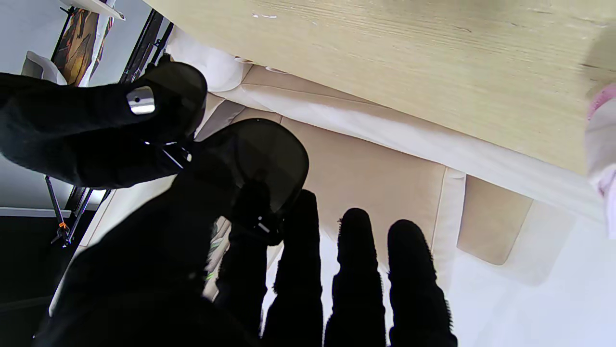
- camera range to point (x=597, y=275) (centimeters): 33.3
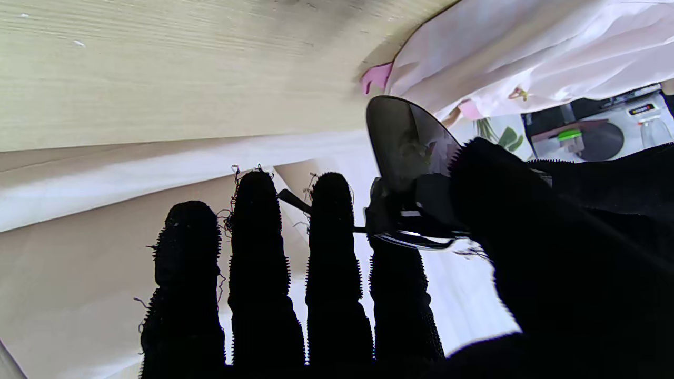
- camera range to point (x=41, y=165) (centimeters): 37.3
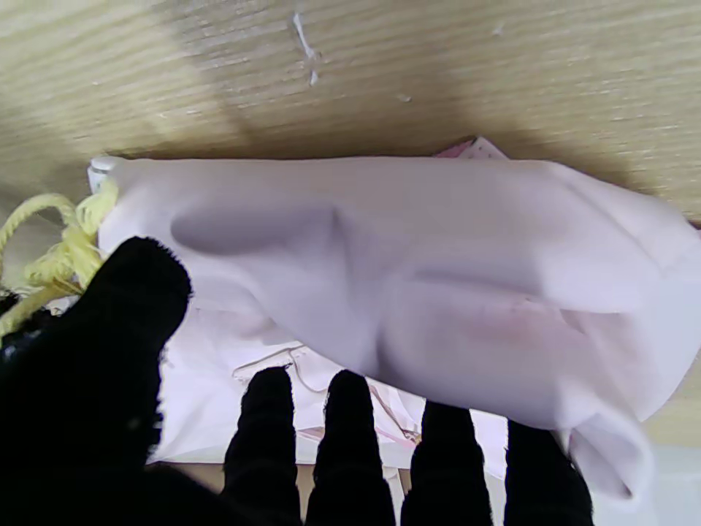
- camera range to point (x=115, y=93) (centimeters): 14.5
